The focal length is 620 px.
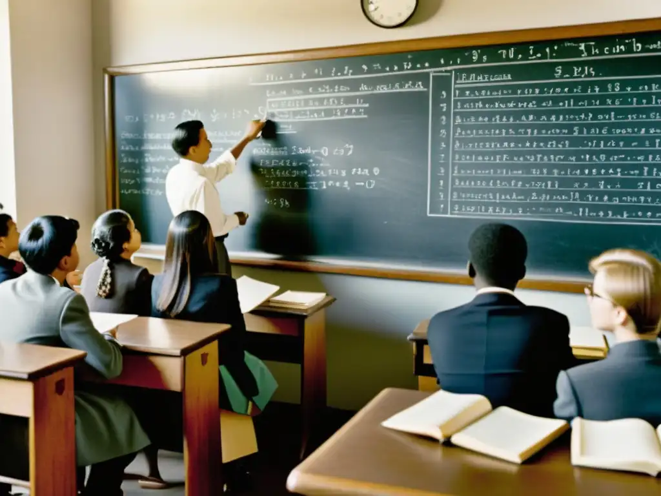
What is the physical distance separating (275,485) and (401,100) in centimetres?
195

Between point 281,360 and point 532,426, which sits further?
point 281,360

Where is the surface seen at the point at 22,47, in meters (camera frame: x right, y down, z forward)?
(-1.80, -1.17, 3.64)

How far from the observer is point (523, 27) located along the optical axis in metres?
2.92

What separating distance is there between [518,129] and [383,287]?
1.06m

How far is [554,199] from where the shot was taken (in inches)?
115

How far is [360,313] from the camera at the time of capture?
3.43 m

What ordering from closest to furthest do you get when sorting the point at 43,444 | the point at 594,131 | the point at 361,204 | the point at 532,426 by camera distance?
the point at 532,426 → the point at 43,444 → the point at 594,131 → the point at 361,204

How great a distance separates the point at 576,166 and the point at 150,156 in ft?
8.31

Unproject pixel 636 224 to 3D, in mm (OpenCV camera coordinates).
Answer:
(1375, -106, 2799)

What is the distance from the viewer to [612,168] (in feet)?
9.23

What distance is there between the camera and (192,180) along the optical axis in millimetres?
3342

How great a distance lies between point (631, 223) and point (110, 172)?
309 centimetres

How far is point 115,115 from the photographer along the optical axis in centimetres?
406

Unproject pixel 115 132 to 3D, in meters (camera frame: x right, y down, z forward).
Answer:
(-1.41, -0.75, 4.07)

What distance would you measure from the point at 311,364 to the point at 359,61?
1.59 m

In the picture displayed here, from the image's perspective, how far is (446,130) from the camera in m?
3.12

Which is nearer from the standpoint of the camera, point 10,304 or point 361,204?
point 10,304

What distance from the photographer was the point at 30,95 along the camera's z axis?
3.72 m

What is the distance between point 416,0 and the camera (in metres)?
3.08

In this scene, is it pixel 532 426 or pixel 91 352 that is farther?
pixel 91 352

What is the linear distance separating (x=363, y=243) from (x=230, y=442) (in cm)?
131

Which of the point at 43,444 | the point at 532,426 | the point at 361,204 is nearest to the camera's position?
the point at 532,426
